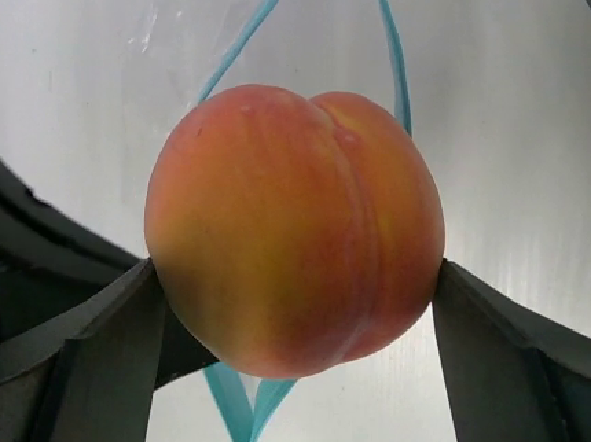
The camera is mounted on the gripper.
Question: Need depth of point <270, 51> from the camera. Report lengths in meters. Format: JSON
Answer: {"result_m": 0.315}

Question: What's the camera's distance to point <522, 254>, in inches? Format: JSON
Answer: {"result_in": 10.2}

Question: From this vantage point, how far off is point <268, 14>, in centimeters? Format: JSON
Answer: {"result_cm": 31.1}

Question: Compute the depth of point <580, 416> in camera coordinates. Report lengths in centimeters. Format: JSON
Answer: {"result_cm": 6.8}

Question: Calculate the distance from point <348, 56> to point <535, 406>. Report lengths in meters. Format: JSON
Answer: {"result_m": 0.239}

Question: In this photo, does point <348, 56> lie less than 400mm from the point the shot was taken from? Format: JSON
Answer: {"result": true}

